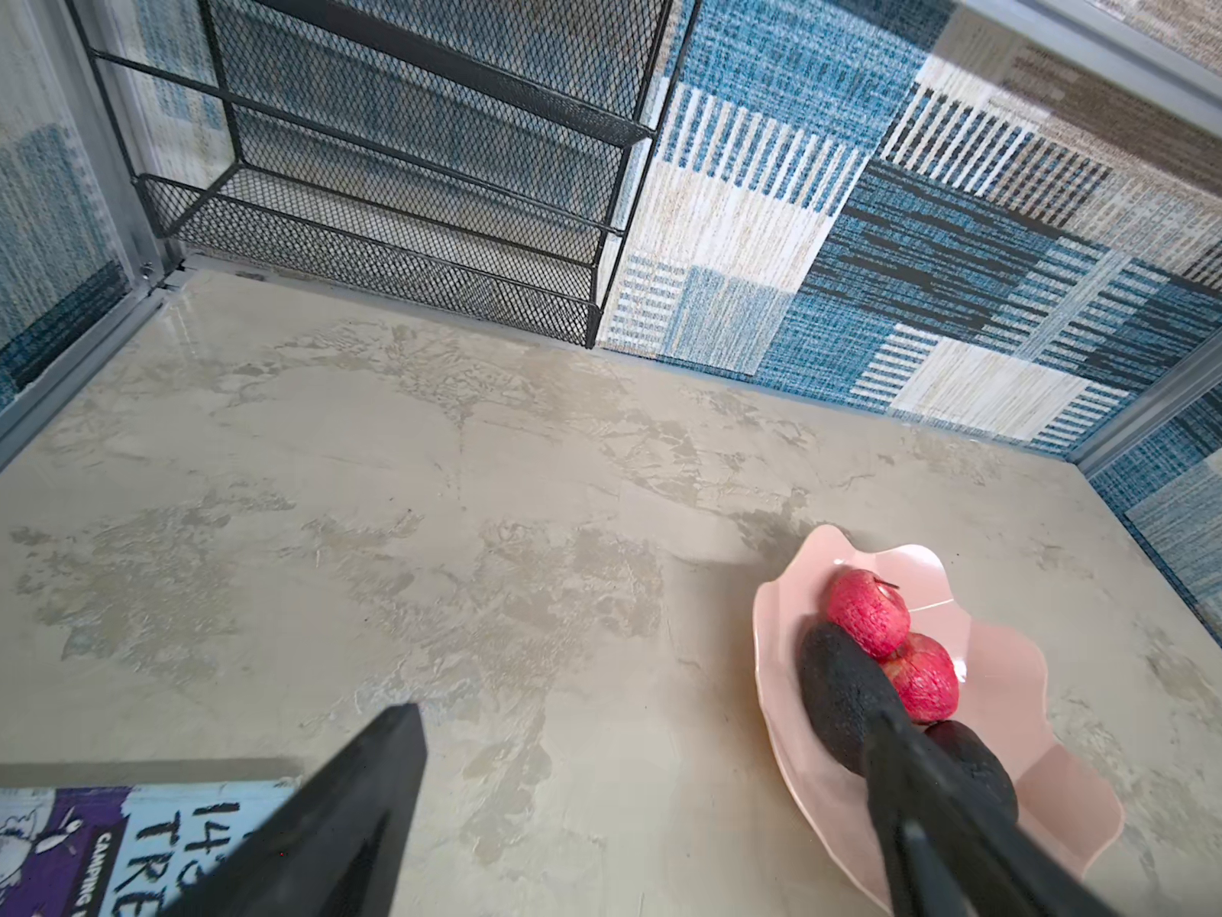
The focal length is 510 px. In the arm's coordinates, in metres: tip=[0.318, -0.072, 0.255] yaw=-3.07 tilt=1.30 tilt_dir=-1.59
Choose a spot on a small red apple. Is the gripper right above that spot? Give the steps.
Small red apple: at (864, 603)
Going straight down, the gripper lands: below the picture
Error right in the picture ≈ 0.225 m
Error up in the picture ≈ 0.159 m
Picture right, in the arm's axes = (cos(yaw), sin(yaw)) = (cos(-3.07), sin(-3.07)) = (-0.997, -0.072)
Picture up, in the arm's axes = (-sin(yaw), cos(yaw)) = (0.072, -0.997)
Move = error right × picture right + error up × picture up = 0.225 × (-0.997, -0.072) + 0.159 × (0.072, -0.997) = (-0.213, -0.175) m
Target = tip + move = (0.318, -0.072) + (-0.213, -0.175) = (0.105, -0.247) m
Length of the move = √((-0.213)² + (-0.175)²) = 0.276 m
Lined up (within 0.02 m)? 0.276 ≥ 0.02, so no
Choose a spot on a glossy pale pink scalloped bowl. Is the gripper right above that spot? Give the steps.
Glossy pale pink scalloped bowl: at (1068, 800)
Going straight down, the gripper lands: below the picture
Error right in the picture ≈ 0.356 m
Error up in the picture ≈ 0.060 m
Picture right, in the arm's axes = (cos(yaw), sin(yaw)) = (cos(-3.07), sin(-3.07)) = (-0.997, -0.072)
Picture up, in the arm's axes = (-sin(yaw), cos(yaw)) = (0.072, -0.997)
Move = error right × picture right + error up × picture up = 0.356 × (-0.997, -0.072) + 0.060 × (0.072, -0.997) = (-0.351, -0.085) m
Target = tip + move = (0.318, -0.072) + (-0.351, -0.085) = (-0.033, -0.157) m
Length of the move = √((-0.351)² + (-0.085)²) = 0.361 m
Lined up (within 0.02 m)? 0.361 ≥ 0.02, so no
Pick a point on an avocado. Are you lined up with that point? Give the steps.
Avocado: at (971, 750)
Going straight down, the gripper lands: below the picture
Error right in the picture ≈ 0.275 m
Error up in the picture ≈ 0.076 m
Picture right, in the arm's axes = (cos(yaw), sin(yaw)) = (cos(-3.07), sin(-3.07)) = (-0.997, -0.072)
Picture up, in the arm's axes = (-sin(yaw), cos(yaw)) = (0.072, -0.997)
Move = error right × picture right + error up × picture up = 0.275 × (-0.997, -0.072) + 0.076 × (0.072, -0.997) = (-0.269, -0.096) m
Target = tip + move = (0.318, -0.072) + (-0.269, -0.096) = (0.049, -0.168) m
Length of the move = √((-0.269)² + (-0.096)²) = 0.286 m
Lined up (within 0.02 m)? 0.286 ≥ 0.02, so no
